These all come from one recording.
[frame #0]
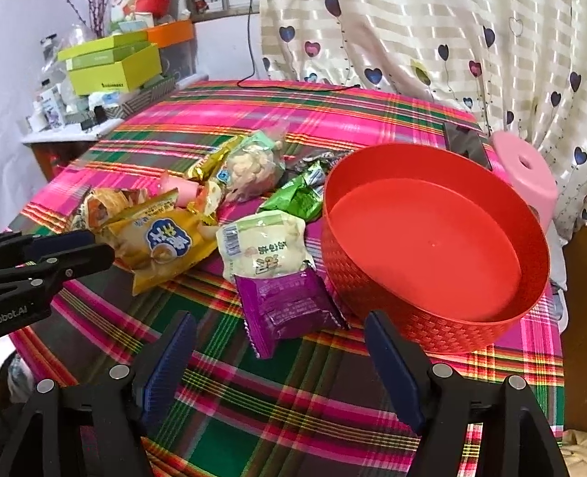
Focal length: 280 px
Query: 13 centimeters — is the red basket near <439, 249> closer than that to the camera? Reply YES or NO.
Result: NO
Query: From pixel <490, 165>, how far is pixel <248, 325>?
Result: roughly 41.7 centimeters
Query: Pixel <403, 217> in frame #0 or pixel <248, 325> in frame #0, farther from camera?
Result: pixel <403, 217> in frame #0
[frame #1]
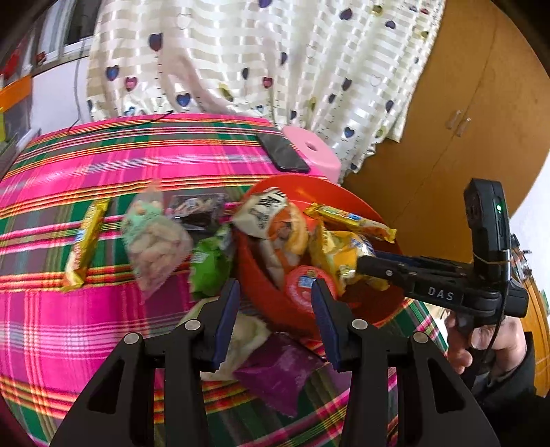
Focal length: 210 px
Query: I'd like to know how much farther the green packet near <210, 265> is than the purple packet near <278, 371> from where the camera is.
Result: roughly 3.3 centimeters
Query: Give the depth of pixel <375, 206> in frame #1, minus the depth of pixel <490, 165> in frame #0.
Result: 62.7 centimeters
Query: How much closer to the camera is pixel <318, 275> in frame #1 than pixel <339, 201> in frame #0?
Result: 8.9 centimeters
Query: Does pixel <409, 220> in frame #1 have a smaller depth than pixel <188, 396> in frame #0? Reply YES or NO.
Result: NO
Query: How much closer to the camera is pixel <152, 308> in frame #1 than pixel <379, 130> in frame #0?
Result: 26.7 centimeters
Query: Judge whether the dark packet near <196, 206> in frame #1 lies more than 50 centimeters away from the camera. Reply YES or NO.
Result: NO
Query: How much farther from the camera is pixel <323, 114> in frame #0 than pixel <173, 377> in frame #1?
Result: 42.5 centimeters
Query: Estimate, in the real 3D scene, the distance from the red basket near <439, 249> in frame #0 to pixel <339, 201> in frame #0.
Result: roughly 11.0 centimeters
